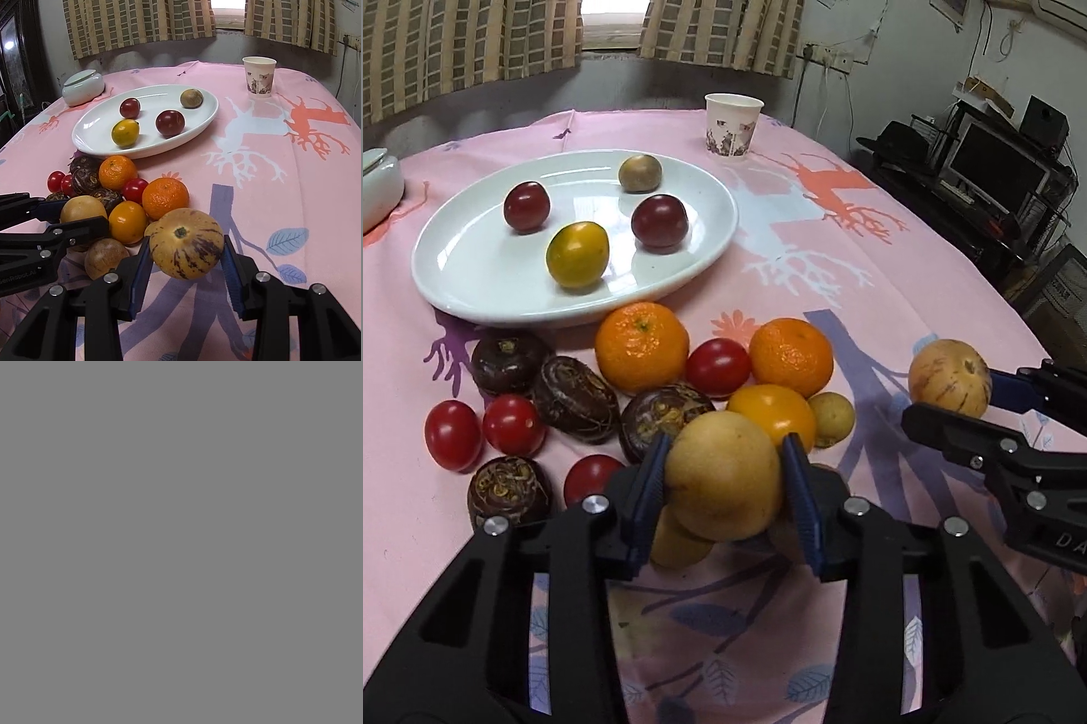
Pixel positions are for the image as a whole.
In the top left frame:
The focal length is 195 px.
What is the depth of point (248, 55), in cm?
81.2
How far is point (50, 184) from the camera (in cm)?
22.3
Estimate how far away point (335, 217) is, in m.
0.16
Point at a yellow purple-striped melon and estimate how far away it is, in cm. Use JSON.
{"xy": [187, 247], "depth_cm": 9.3}
